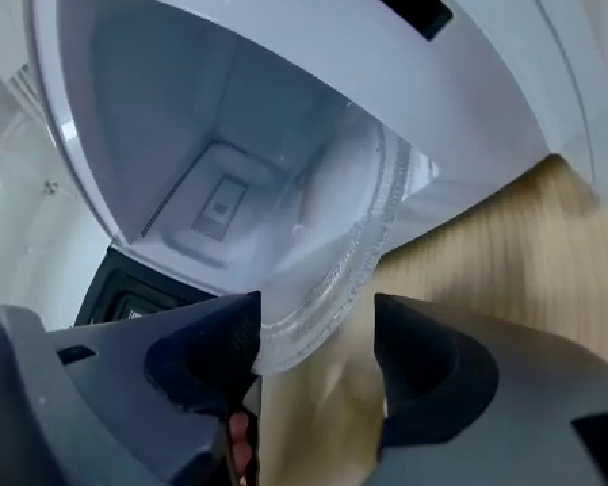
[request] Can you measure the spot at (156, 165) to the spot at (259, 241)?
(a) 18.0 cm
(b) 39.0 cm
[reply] a
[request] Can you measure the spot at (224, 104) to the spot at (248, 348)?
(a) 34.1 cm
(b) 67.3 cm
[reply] a
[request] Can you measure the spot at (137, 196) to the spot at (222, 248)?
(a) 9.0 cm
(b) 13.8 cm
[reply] b
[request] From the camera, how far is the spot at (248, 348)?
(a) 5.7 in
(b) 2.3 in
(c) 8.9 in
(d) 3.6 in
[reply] d
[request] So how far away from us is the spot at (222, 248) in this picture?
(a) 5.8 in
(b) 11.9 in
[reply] b
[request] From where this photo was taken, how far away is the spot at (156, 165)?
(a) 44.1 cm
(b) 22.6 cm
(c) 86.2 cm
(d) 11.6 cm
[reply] b
